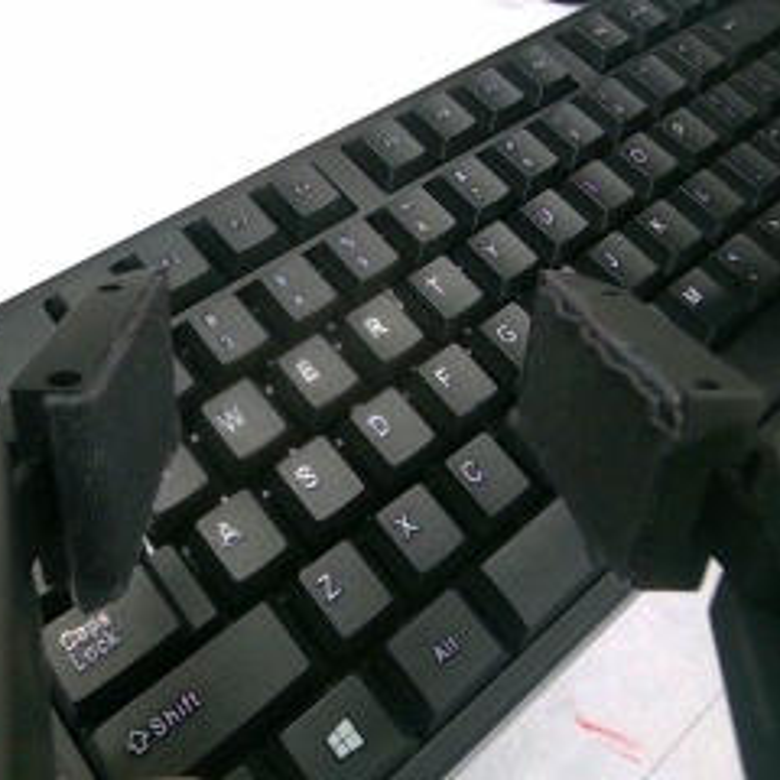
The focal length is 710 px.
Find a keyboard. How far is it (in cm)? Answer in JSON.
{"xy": [365, 593], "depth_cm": 12.9}
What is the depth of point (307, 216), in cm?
16.6
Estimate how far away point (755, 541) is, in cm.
7.5
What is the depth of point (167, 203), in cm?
19.1
